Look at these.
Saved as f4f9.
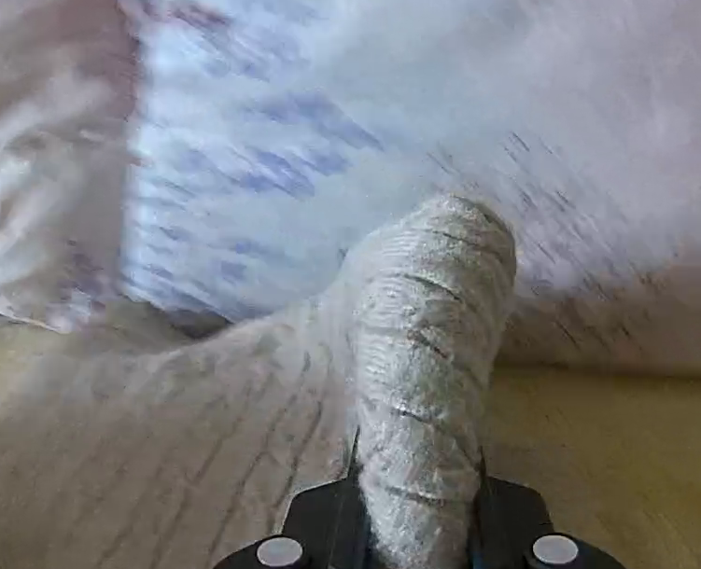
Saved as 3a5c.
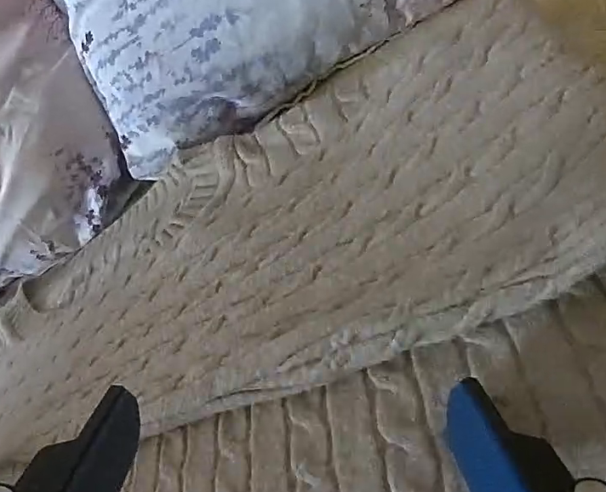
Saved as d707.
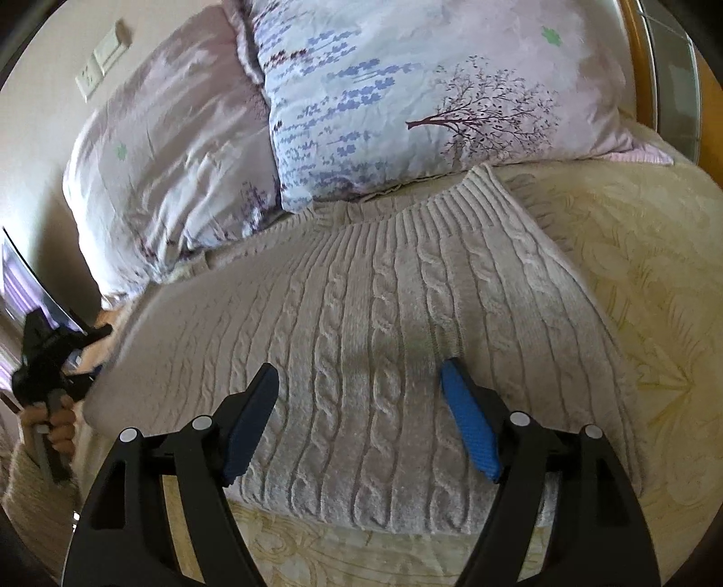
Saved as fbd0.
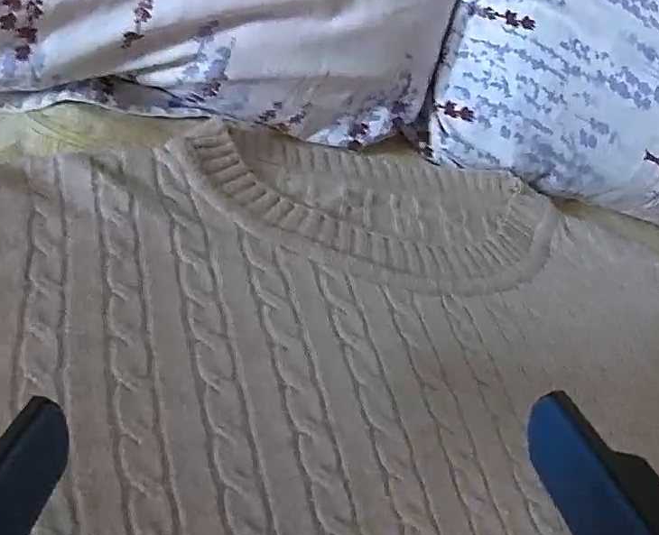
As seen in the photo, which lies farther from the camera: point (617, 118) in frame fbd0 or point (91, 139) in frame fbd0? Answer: Point (617, 118) in frame fbd0.
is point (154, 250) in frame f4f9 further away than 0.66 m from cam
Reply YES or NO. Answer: NO
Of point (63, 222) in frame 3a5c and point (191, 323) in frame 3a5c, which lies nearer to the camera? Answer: Point (191, 323) in frame 3a5c is closest.
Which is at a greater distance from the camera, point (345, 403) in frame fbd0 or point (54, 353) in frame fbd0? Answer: That's point (345, 403) in frame fbd0.
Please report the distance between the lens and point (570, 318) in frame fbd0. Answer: 0.283 m, roughly.
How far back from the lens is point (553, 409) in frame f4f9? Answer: That's 0.231 m.
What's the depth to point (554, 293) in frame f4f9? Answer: Approximately 0.226 m.
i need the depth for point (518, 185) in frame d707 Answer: Maybe 0.196 m.
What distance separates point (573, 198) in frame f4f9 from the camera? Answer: Approximately 0.210 m.
